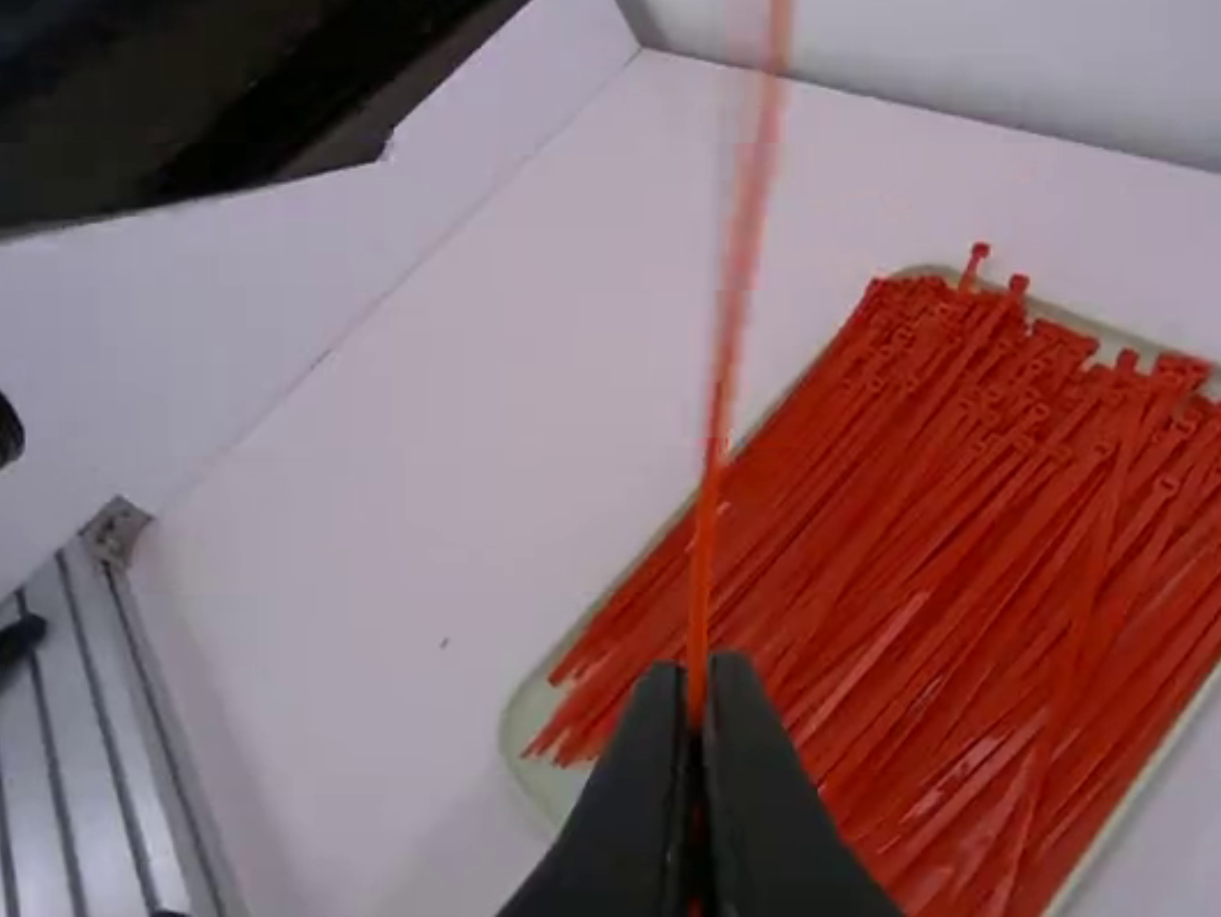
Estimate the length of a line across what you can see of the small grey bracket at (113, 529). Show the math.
Physical size ≈ 4.9 cm
Edges: (97, 559), (129, 503)
Size in the image = √((129 − 97)² + (559 − 503)²) = 64 px
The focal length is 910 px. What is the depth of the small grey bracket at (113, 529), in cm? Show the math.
Distance from the camera = focal length × physical size / size in the image = 910 × 4.9 / 64 = 69.7 cm
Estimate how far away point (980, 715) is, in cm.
38.3
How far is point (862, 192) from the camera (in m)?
0.633
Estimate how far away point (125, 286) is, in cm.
67.6
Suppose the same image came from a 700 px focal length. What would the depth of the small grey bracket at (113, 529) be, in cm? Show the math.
Distance from the camera = focal length × physical size / size in the image = 700 × 4.9 / 64 = 53.6 cm
